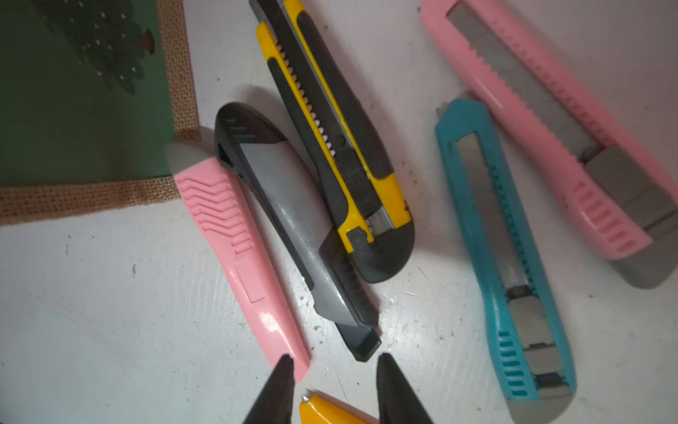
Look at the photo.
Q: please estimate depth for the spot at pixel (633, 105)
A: 12.1 centimeters.
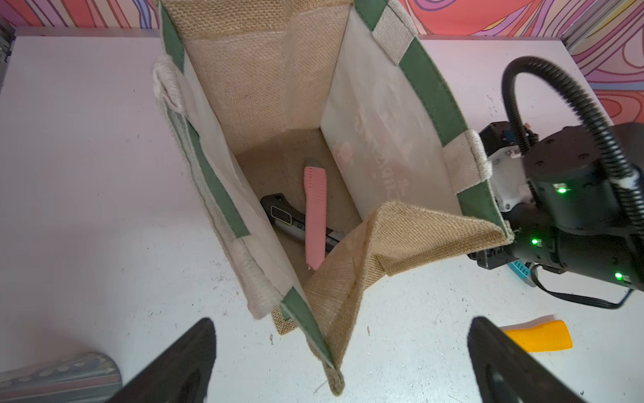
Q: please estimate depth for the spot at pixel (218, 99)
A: 26.0 centimeters.
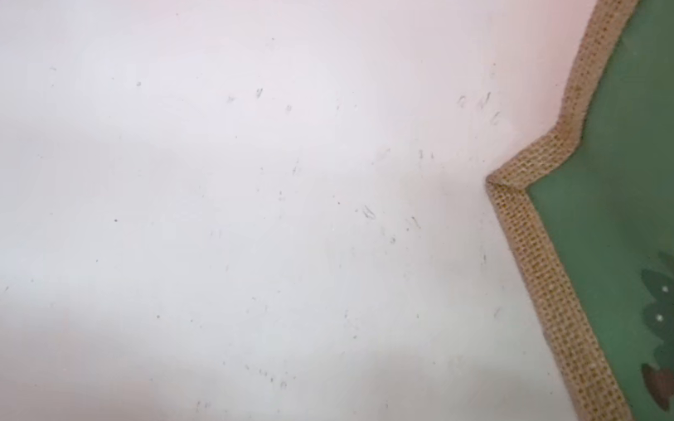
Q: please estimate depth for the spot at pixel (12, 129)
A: 24.8 centimeters.
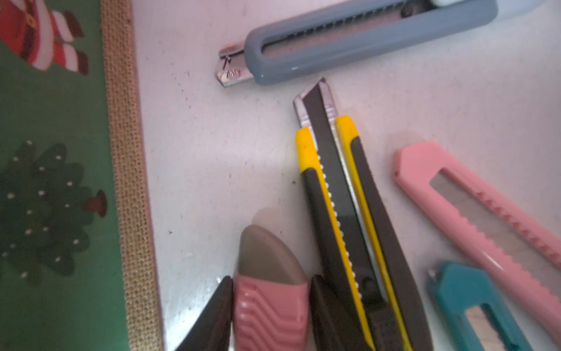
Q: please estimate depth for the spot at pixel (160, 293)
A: 10.3 centimeters.
